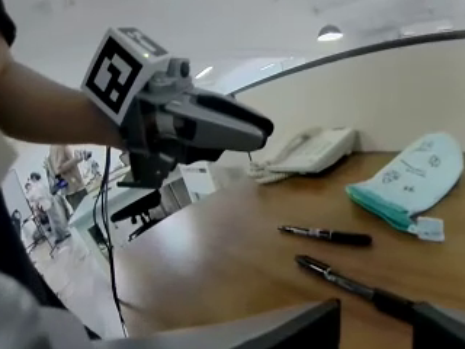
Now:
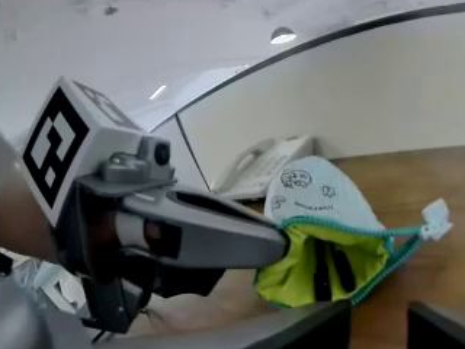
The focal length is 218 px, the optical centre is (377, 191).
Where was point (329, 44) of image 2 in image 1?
[380, 53]
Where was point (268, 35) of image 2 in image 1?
[316, 32]
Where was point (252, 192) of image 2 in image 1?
[301, 167]
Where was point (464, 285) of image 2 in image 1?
[463, 247]
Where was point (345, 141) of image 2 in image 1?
[383, 137]
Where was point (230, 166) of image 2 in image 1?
[283, 146]
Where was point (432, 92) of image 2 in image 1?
[463, 104]
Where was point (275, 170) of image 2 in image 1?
[321, 153]
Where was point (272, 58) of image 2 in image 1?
[328, 58]
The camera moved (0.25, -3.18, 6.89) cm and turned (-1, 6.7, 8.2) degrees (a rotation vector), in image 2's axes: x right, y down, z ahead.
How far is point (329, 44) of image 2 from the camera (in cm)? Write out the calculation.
Match in image 1: (380, 53)
Lens distortion: too large to triangulate
Depth by eye ≈ 39.2 cm
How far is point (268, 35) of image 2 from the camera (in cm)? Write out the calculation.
Match in image 1: (316, 32)
Lens distortion: too large to triangulate
Depth by eye ≈ 384.4 cm
